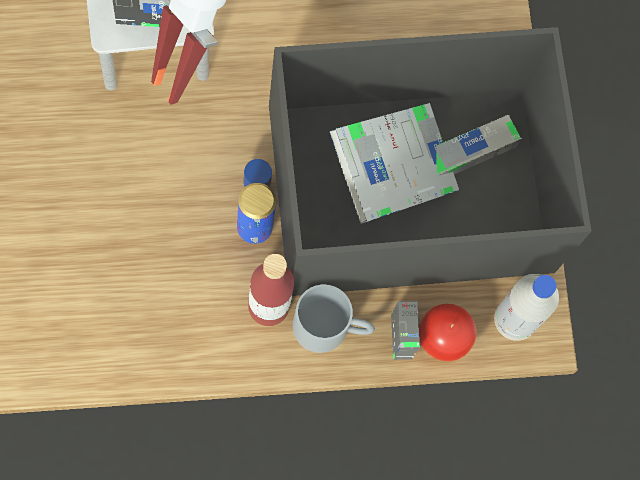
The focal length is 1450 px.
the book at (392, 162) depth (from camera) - 6.9 feet.
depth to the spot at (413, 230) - 7.1 feet.
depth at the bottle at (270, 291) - 6.4 feet.
